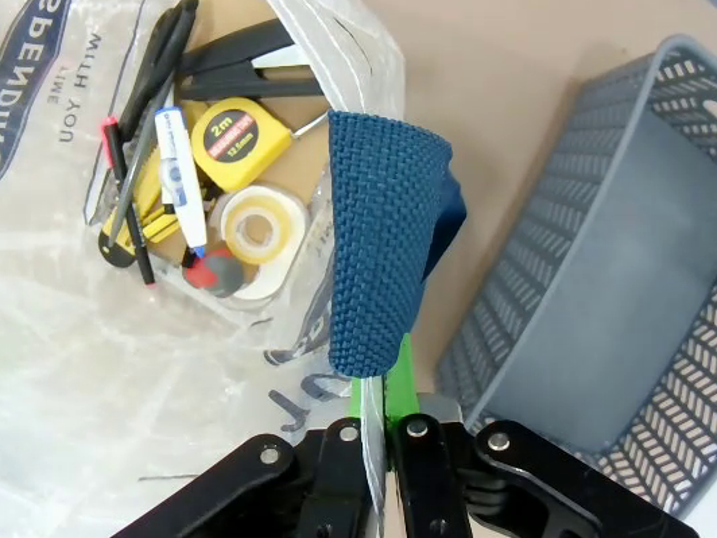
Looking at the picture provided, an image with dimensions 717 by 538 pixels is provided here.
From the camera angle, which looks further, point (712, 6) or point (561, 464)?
point (712, 6)

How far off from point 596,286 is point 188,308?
33.0 cm

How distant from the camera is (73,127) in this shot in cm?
32.9

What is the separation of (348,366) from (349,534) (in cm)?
3.7

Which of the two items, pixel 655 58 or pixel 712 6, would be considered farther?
pixel 712 6

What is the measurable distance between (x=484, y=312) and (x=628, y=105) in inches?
6.76

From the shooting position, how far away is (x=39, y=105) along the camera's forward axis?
0.315m

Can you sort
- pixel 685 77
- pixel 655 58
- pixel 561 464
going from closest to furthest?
pixel 561 464, pixel 655 58, pixel 685 77

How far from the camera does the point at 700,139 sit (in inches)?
12.56

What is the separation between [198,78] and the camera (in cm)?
30.3

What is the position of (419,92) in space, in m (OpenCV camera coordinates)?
(0.046, -0.128, 0.340)

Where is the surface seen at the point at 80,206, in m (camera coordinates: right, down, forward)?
(-0.222, -0.049, 0.346)

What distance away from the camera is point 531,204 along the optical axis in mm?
343

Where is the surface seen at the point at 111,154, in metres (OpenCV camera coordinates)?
(-0.177, -0.082, 0.314)

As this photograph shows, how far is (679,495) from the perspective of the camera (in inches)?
11.00

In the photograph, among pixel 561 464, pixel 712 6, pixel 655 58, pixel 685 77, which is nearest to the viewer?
pixel 561 464

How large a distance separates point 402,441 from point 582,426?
380 mm

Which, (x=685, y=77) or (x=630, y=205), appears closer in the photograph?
(x=685, y=77)

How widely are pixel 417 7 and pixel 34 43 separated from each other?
300 mm

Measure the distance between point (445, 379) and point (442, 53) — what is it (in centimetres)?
24.0

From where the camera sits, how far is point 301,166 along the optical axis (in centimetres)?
33.8

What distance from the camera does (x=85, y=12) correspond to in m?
0.303

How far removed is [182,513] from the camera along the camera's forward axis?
0.258 feet
